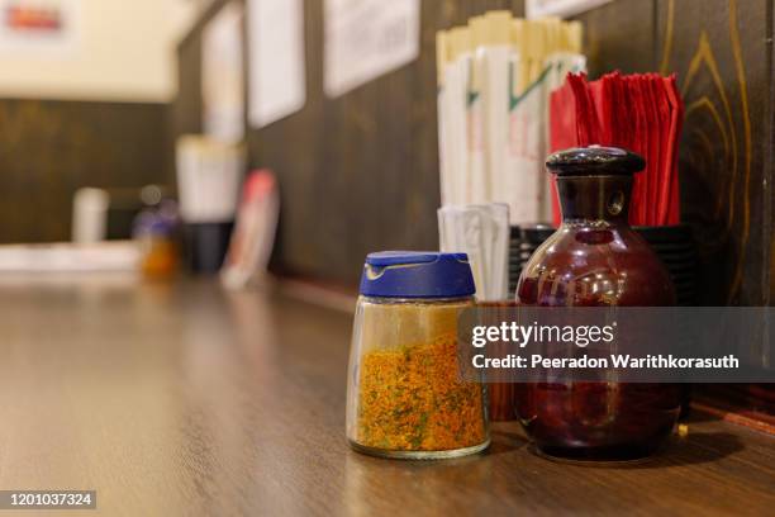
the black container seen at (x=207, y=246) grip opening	8 cm
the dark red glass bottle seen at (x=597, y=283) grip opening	7 cm
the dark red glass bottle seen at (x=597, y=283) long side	14 cm
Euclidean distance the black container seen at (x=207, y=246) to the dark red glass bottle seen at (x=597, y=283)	145 cm
